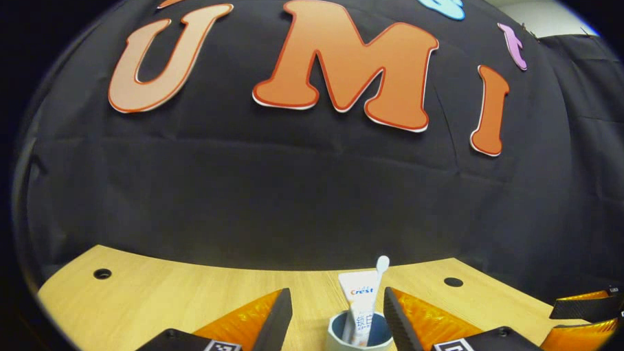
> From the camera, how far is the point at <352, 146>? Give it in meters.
Roughly 0.451 meters
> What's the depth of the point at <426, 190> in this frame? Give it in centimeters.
Roughly 51.5 centimeters
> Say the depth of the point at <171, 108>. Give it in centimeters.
Roughly 36.6 centimeters
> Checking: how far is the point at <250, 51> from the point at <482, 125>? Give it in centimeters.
Roughly 65.0 centimeters
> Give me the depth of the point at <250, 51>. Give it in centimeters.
Roughly 36.7 centimeters
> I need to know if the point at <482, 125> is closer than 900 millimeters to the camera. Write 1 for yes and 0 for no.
1
